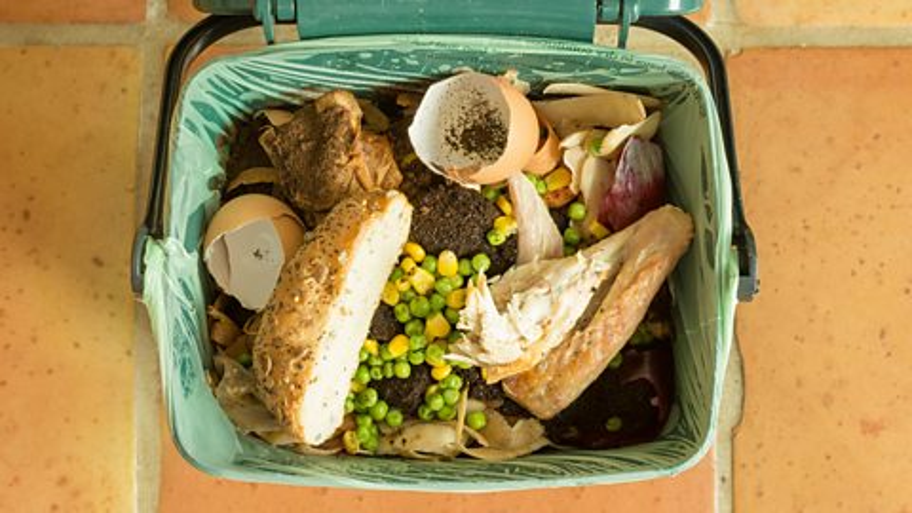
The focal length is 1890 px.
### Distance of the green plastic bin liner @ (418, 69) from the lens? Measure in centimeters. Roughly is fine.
72

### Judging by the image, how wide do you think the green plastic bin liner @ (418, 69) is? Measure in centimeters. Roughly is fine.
23

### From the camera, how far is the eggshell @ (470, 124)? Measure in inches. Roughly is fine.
28

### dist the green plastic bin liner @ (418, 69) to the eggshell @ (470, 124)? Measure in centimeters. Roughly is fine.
3

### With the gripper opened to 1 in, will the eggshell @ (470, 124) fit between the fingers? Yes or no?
No.

